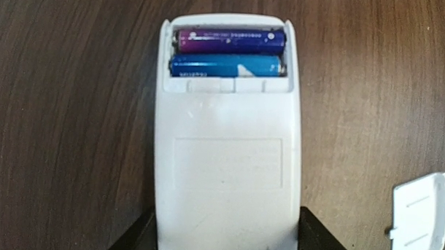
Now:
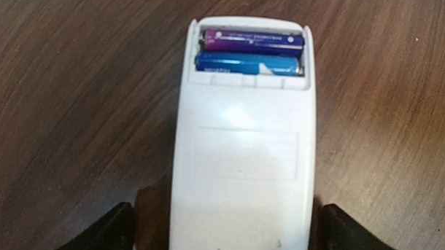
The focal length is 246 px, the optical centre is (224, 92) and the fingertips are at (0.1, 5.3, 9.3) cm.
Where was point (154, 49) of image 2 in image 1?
[109, 61]
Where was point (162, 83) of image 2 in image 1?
[130, 89]
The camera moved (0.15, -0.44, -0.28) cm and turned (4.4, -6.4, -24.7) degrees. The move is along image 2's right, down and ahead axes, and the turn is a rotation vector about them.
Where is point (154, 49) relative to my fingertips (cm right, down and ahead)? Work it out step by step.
Match in image 1: (109, 61)
Lens distortion: too large to triangulate
Depth ≈ 11.7 cm
Right of the camera ≈ -3.5 cm
Down from the camera ≈ -2.1 cm
Offset = (right, down, depth) − fingertips = (-3.5, -2.1, 11.7) − (0.1, 5.3, 9.3) = (-3.6, -7.4, 2.4) cm
If I closed now, would that point be between the fingertips? no
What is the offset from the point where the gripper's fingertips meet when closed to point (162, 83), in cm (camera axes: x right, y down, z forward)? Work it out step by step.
Match in image 1: (130, 89)
Lens distortion: small
Corrected for the turn = (130, 89) rotated by (-4.4, 6.4, 24.7) degrees = (165, 75)
Disparity in y = 75 − 83 = -8 px, too small to triangulate
Depth ≈ 11.3 cm
Right of the camera = (x − centre x) × depth / focal length = (162 − 224) × 11.3 / 246 = -2.8 cm
Down from the camera = (y − centre y) × depth / focal length = (83 − 92) × 11.3 / 246 = -0.4 cm
Offset = (right, down, depth) − fingertips = (-2.8, -0.4, 11.3) − (0.1, 5.3, 9.3) = (-2.9, -5.7, 2.0) cm
If I closed now, would that point be between the fingertips? no
